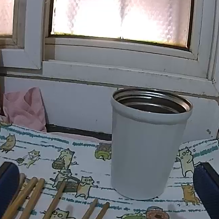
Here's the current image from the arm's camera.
- What gripper opening do I need for the white cup at pixel (147,142) (cm)? Roughly is fine. Return JSON.
- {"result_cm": 7}
